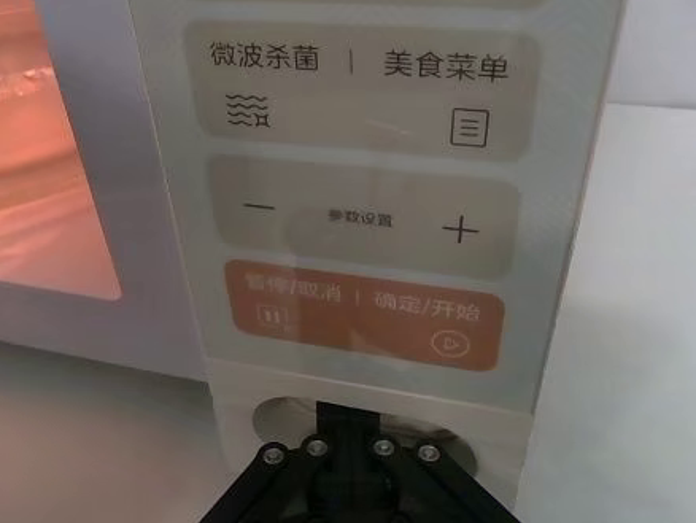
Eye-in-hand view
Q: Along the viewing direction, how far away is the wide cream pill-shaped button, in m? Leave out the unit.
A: 0.169
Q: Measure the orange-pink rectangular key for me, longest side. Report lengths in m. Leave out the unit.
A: 0.059
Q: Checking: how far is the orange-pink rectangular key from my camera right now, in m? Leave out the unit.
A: 0.133
